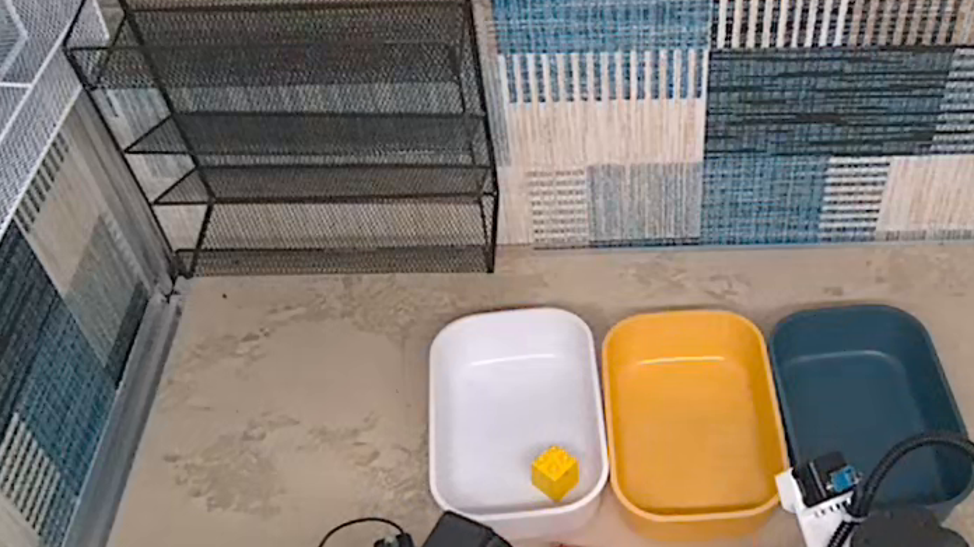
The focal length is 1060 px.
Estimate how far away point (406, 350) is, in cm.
114.9
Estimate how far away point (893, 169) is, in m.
1.194
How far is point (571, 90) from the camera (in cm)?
111.3
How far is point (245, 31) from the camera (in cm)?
104.6
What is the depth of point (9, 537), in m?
0.963
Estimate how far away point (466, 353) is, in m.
1.105
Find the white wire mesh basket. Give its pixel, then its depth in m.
(14, 72), 0.912 m
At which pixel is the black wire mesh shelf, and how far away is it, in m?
(276, 114), 1.122 m
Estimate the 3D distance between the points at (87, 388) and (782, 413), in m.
0.723
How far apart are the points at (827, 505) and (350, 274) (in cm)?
69.7
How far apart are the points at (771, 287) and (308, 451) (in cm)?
53.1
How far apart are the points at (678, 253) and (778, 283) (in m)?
0.133
